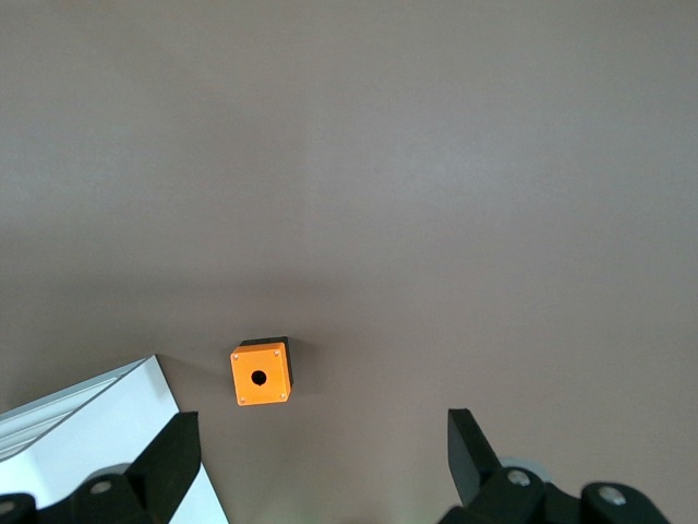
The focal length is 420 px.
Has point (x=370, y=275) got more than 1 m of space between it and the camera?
No.
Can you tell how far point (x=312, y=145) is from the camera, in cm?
61.1 cm.
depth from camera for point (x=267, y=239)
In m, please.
0.631 m.
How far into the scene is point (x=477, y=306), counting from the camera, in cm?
63.5 cm.
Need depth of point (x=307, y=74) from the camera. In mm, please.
598 mm.
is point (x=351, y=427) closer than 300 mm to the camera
No.
